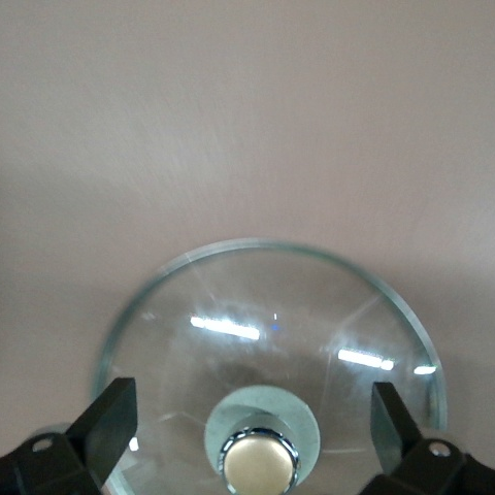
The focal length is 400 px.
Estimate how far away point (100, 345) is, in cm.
27.8
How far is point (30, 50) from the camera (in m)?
0.264
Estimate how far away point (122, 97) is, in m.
0.264
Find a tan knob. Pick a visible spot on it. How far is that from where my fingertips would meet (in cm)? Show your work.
Where the fingertips would meet: at (254, 403), depth ~ 16.4 cm
Tan knob: at (259, 464), depth ~ 21.3 cm
Ahead = object depth - fingertip depth = 21.3 - 16.4 = 4.9 cm
Right of the fingertips ~ -0.1 cm
Down from the fingertips ~ 5.2 cm
Straight-line distance = sqrt(ahead**2 + right**2 + down**2) = sqrt(4.9**2 + (-0.1)**2 + 5.2**2) = 7.1 cm
